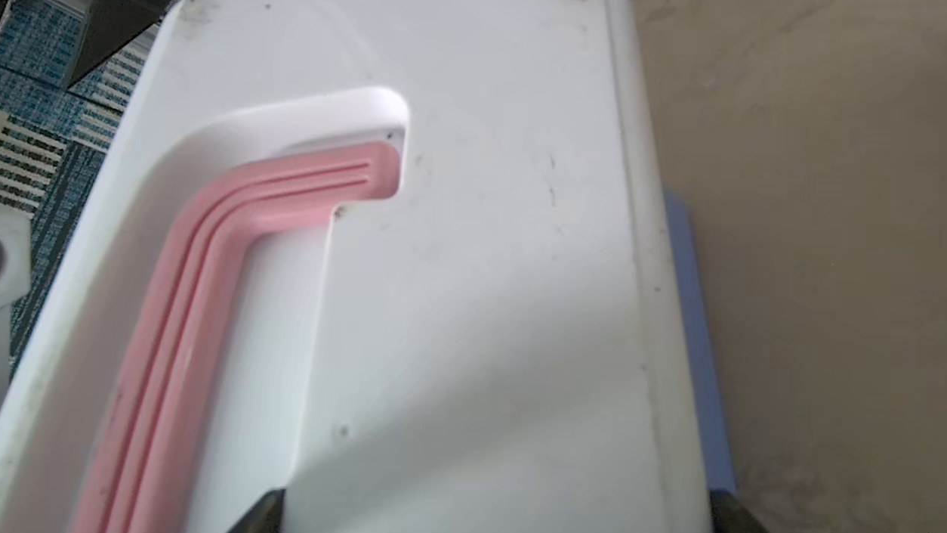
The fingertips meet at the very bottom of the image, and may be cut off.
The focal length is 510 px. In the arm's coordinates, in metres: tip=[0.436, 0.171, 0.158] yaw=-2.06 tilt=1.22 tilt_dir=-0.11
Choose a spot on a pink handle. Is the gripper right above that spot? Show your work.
Pink handle: pixel (274, 196)
Spot straight below the gripper: (490, 528)
Offset right in the image: about -0.031 m
Offset up in the image: about 0.066 m
Image right, in the arm's axes = (cos(yaw), sin(yaw)) = (cos(-2.06), sin(-2.06)) = (-0.470, -0.883)
Image up, in the arm's axes = (-sin(yaw), cos(yaw)) = (0.883, -0.470)
Move = offset right * image right + offset up * image up = -0.031 * (-0.470, -0.883) + 0.066 * (0.883, -0.470) = (0.073, -0.004) m
New position = tip + move = (0.436, 0.171) + (0.073, -0.004) = (0.509, 0.167) m
Distance to move = sqrt(0.073^2 + (-0.004)^2) = 0.073 m
Lined up (within 0.02 m)? 0.073 >= 0.02, so no
